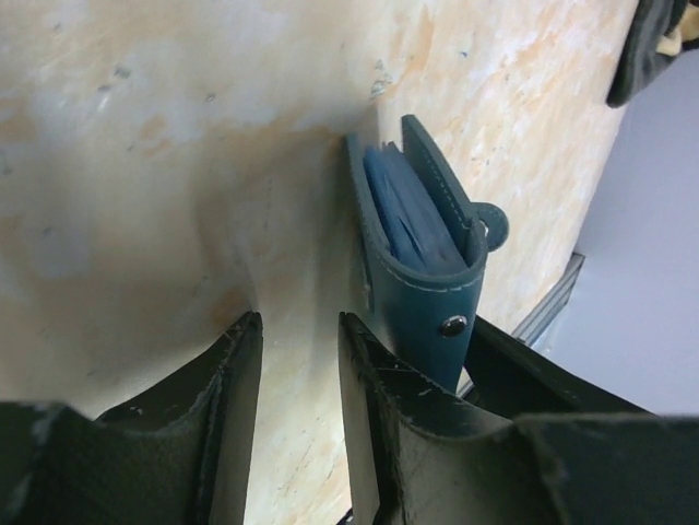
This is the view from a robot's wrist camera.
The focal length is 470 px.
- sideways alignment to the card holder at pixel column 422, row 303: Right 2.9 centimeters.
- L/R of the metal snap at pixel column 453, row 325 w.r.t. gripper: Right.
